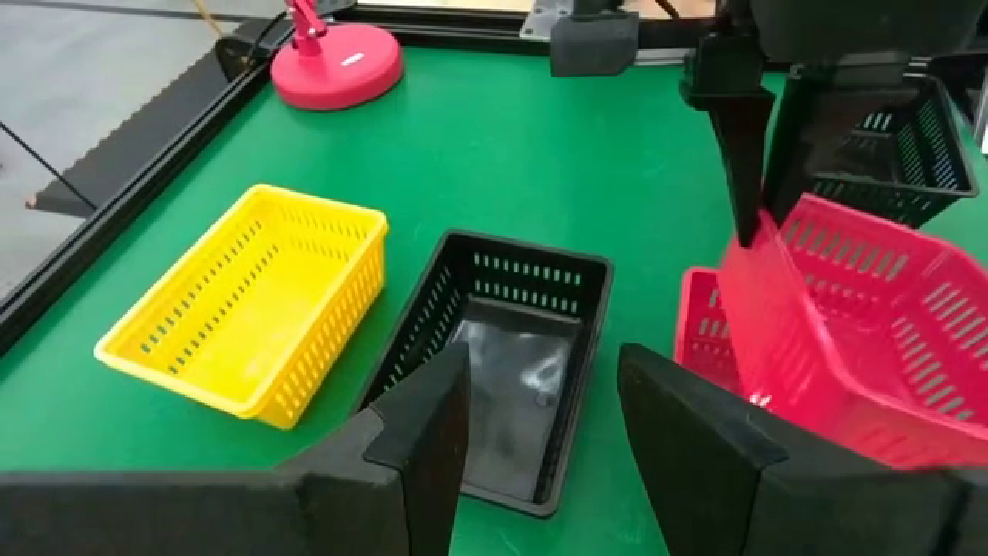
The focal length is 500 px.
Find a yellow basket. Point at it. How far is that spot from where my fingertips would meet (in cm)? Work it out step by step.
Where the fingertips would meet: at (544, 370), depth ≈ 11.0 cm
Yellow basket: at (235, 332), depth ≈ 34.6 cm
Forward = object depth − fingertip depth = 34.6 − 11.0 = 23.6 cm
Right of the fingertips ≈ -19.3 cm
Down from the fingertips ≈ 1.6 cm
Total distance = √(forward² + right² + down²) = √(23.6² + (-19.3)² + 1.6²) = 30.5 cm
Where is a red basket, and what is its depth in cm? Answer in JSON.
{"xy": [856, 298], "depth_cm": 26.2}
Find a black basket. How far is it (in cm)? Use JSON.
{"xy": [510, 295], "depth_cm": 34.7}
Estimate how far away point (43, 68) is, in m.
2.285
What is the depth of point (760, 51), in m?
0.177
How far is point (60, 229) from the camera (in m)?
1.660
